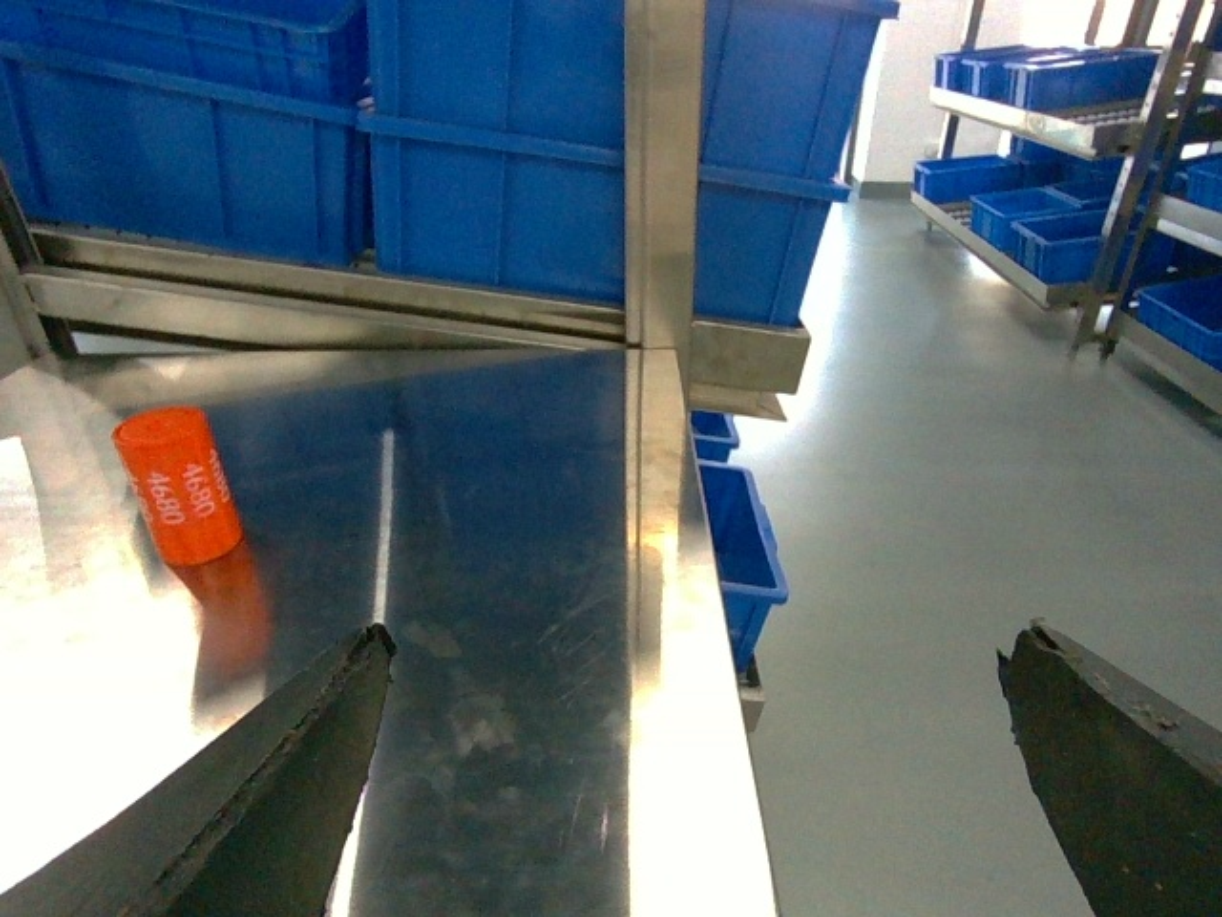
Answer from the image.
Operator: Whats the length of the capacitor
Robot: 94 mm
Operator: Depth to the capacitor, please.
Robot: 429 mm
